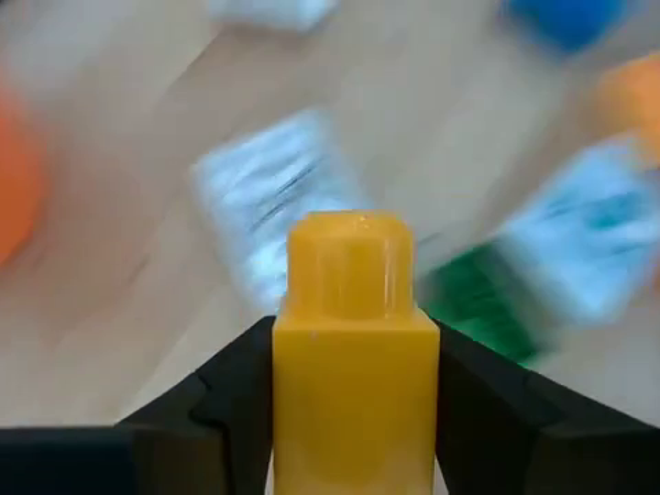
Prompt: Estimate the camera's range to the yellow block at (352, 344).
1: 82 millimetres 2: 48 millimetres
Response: 1

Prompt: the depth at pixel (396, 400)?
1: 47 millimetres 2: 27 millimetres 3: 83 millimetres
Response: 3

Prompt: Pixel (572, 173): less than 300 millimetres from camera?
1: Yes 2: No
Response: 1

